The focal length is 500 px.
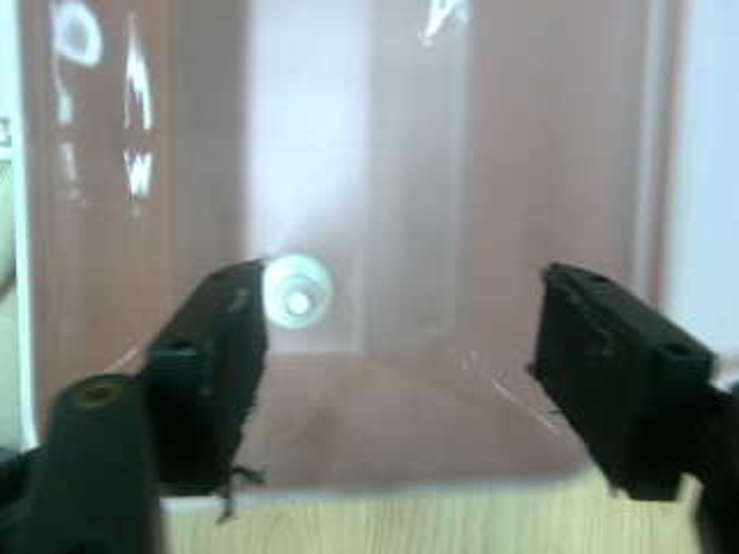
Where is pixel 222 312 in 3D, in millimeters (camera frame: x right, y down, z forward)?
(-23, 6, 79)

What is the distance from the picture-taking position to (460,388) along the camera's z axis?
264 mm

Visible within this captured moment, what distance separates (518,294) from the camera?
263 mm

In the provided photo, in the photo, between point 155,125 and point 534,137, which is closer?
point 155,125

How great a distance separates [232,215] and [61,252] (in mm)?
79

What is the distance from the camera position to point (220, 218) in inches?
9.28

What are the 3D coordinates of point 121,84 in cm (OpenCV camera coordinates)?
(-11.2, -8.7, 22.1)

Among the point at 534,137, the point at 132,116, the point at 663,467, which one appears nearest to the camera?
the point at 663,467

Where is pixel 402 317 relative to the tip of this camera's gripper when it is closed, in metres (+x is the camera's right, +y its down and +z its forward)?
(0.012, 0.014, 0.144)

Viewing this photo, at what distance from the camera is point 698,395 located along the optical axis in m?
0.070

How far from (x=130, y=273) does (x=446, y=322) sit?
0.157 metres

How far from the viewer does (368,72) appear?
239 mm

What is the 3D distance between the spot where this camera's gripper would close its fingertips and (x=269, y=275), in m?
0.141

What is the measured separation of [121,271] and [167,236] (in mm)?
27

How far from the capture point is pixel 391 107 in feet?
0.795

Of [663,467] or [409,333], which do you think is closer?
[663,467]

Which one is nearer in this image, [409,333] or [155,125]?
[155,125]

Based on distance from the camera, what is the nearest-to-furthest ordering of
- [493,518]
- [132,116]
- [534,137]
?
[132,116] < [534,137] < [493,518]

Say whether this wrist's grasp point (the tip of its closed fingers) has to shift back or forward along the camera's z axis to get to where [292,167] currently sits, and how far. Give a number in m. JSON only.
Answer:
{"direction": "forward", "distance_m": 0.126}

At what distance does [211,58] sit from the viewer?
227 millimetres

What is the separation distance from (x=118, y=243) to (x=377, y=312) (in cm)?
12.8

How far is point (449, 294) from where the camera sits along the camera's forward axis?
0.259 meters

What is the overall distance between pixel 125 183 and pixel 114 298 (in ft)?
0.178

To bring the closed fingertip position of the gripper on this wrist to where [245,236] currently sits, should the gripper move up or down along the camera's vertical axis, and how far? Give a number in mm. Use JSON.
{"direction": "up", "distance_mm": 26}

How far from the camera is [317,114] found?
0.779 feet

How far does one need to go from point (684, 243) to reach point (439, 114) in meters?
0.154

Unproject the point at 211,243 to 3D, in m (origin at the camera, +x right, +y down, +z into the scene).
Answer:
(-0.075, -0.016, 0.237)
